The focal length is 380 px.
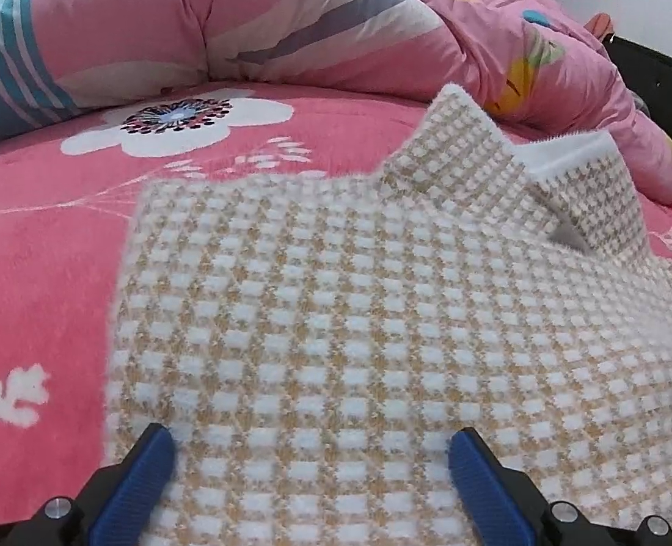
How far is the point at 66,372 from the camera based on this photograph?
0.359 feet

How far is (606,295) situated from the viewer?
15.8cm

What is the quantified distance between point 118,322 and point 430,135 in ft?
0.67

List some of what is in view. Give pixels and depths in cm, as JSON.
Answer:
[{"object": "tan-and-white checked jacket", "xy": [336, 320], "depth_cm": 12.9}]

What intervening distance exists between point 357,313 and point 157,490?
87 millimetres

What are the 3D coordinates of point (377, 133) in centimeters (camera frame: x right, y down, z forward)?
(4.2, -13.9, 35.3)

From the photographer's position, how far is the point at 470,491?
8.7 centimetres

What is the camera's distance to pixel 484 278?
6.12 inches

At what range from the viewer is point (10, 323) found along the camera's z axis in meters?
0.12

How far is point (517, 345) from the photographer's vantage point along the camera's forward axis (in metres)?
0.13

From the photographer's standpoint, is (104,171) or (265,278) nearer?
(265,278)

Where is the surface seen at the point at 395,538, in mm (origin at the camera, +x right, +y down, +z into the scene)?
(17, 69, 80)

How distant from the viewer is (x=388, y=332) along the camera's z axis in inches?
5.04

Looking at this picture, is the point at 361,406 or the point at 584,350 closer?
the point at 361,406

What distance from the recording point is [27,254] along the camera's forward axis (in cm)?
15.9

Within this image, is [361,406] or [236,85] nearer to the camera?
[361,406]

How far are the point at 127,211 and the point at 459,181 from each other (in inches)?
7.89

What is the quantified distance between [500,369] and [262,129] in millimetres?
295
